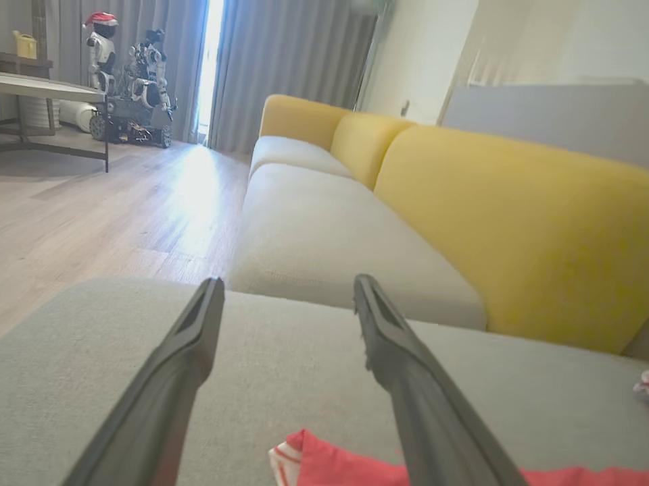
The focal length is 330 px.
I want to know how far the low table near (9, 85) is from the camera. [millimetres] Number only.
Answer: 1357
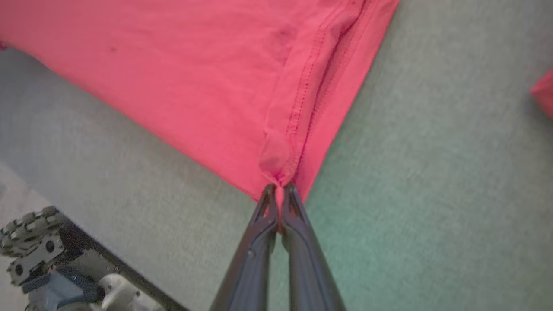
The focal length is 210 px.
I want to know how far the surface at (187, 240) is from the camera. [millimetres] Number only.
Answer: 162
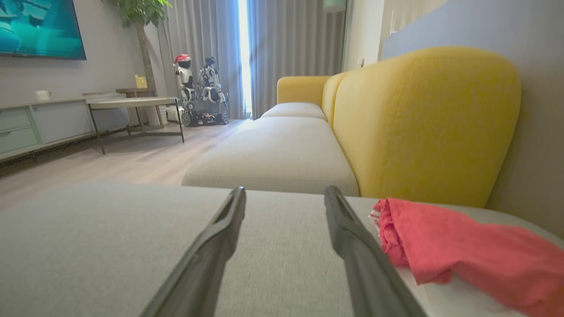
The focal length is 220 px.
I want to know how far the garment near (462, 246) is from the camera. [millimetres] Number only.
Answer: 199
